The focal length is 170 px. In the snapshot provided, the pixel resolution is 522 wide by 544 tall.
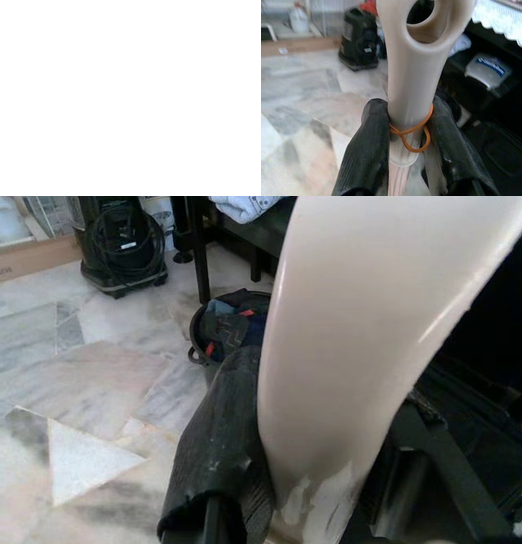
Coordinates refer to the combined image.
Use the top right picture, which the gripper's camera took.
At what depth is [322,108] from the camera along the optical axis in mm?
1038

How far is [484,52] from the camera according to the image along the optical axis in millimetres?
896

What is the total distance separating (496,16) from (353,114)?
90.6 cm

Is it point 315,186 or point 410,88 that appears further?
point 315,186

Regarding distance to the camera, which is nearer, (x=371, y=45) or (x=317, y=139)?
(x=317, y=139)

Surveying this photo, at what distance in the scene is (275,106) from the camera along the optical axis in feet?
3.207

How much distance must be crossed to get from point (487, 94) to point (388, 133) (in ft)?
2.833

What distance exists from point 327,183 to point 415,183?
437 mm

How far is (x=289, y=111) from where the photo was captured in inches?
38.34

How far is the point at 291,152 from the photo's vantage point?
0.834m

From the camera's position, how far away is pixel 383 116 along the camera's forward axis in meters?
0.072

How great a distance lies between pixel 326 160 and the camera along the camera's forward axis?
847 millimetres

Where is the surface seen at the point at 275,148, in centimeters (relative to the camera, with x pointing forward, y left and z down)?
(83.0, 58.9, 25.4)

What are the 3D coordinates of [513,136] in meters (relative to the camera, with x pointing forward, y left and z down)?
(0.930, -0.679, 0.221)

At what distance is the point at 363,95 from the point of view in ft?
3.887

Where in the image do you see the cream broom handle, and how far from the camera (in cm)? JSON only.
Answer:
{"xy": [413, 81], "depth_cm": 6.3}

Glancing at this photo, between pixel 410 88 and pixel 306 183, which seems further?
pixel 306 183

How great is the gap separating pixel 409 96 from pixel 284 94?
1.201 metres
